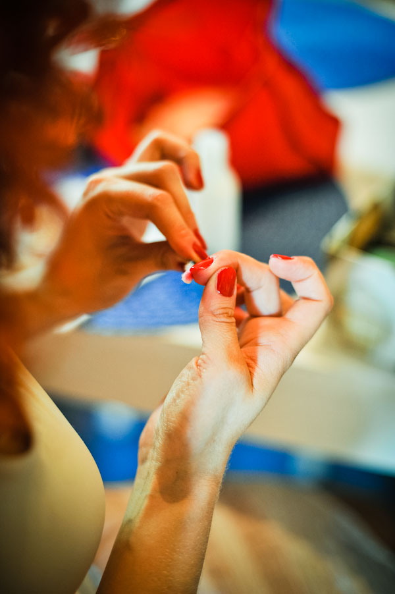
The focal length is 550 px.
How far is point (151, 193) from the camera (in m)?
0.42
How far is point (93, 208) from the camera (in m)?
0.47
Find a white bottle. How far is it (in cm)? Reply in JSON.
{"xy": [217, 193], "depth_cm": 64.1}
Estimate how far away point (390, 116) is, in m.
0.89
